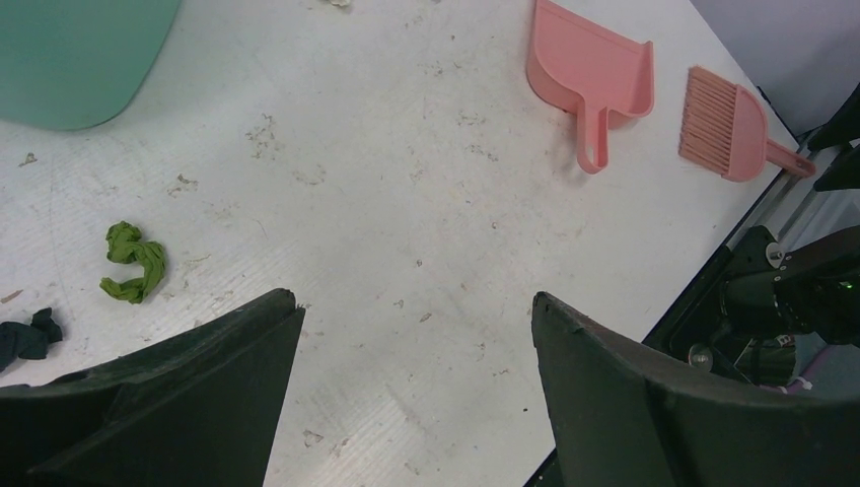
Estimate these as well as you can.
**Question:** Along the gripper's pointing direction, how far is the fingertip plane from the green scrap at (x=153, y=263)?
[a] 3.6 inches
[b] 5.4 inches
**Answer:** a

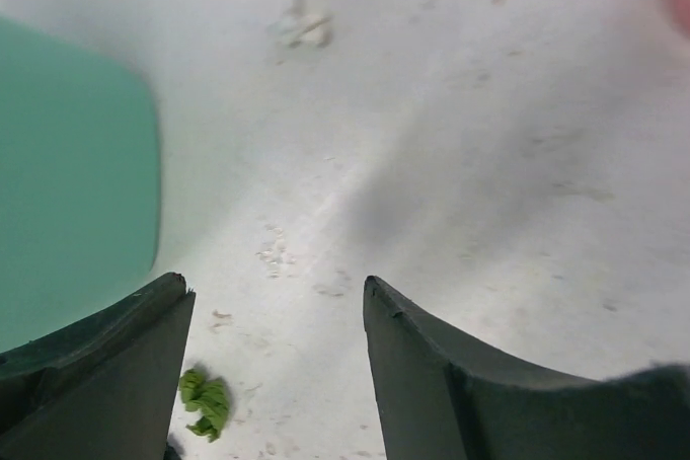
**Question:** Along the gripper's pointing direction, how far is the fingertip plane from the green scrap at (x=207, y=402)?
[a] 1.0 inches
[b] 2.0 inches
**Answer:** a

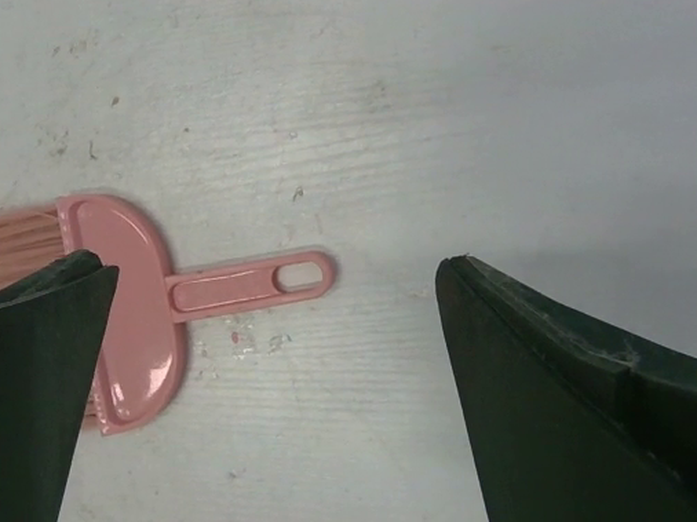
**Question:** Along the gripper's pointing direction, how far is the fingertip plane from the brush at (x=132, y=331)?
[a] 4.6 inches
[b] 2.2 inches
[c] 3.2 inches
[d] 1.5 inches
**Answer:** b

